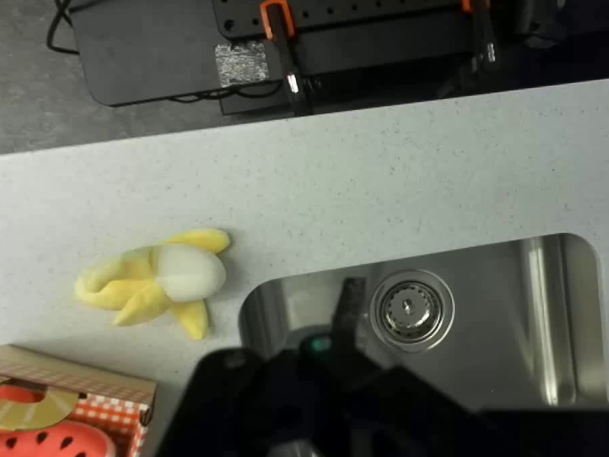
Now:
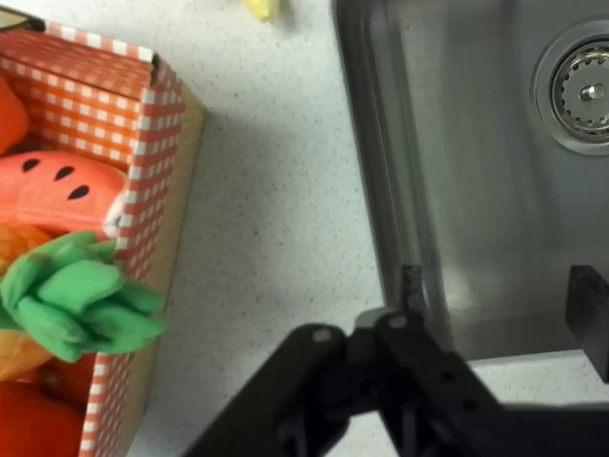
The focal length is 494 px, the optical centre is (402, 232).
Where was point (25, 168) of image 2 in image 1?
[39, 441]
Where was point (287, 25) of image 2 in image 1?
[210, 334]
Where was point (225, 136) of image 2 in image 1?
[168, 396]
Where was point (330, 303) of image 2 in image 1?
out of view
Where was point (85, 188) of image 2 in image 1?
[84, 453]
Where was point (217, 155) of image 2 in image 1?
[162, 408]
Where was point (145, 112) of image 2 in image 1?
[142, 437]
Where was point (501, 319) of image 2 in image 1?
out of view
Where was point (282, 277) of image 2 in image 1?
out of view
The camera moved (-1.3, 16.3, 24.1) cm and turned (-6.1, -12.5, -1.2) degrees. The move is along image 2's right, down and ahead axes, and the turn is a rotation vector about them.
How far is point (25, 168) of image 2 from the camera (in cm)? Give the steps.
In image 1: (39, 441)
Lens distortion: small
Without the rotation = (39, 441) rotated by (6.1, 12.5, 1.2) degrees = (190, 356)
Parallax in y = 356 - 168 = 188 px
Pixels from centre = 356 - 232 = 124 px
Depth = (focal length * move down - pixels from centre * move ahead) / parallax = (494 * 16.3 - 124 * 24.1) / 188 = (8052.2 - 2988.4) / 188 = 5063.8 / 188 = 26.9 cm
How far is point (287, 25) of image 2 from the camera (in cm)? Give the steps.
In image 1: (210, 334)
Lens distortion: small
Without the rotation = (210, 334) rotated by (6.1, 12.5, 1.2) degrees = (327, 273)
Parallax in y = 273 - 25 = 248 px
Pixels from centre = 273 - 232 = 41 px
Depth = (focal length * move down - pixels from centre * move ahead) / parallax = (494 * 16.3 - 41 * 24.1) / 248 = (8052.2 - 988.1) / 248 = 7064.1 / 248 = 28.5 cm
